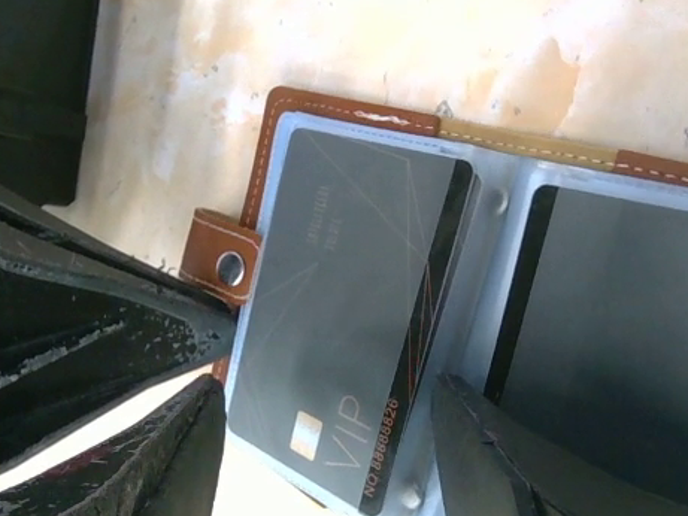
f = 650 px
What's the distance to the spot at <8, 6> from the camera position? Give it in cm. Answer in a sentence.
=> The camera sees the spot at <8, 6> at a depth of 22.7 centimeters.
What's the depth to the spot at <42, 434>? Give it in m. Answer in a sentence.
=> The camera sees the spot at <42, 434> at a depth of 0.162 meters.
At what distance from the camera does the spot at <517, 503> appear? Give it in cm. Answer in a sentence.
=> In camera coordinates, the spot at <517, 503> has a depth of 8.0 centimeters.
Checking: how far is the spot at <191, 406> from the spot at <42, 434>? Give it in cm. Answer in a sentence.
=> The distance separating the spot at <191, 406> and the spot at <42, 434> is roughly 6.6 centimeters.
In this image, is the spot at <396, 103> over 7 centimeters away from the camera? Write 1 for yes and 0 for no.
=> 1
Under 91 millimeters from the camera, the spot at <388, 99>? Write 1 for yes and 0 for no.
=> 0
